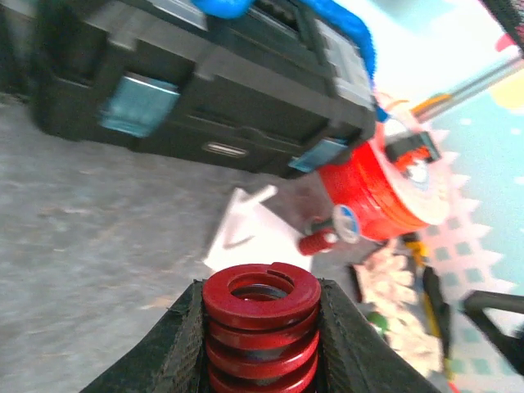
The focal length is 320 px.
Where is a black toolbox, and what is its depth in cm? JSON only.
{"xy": [264, 90], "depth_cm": 31.3}
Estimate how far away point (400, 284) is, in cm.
66.6
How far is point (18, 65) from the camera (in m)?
0.322
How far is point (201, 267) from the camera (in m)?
0.390
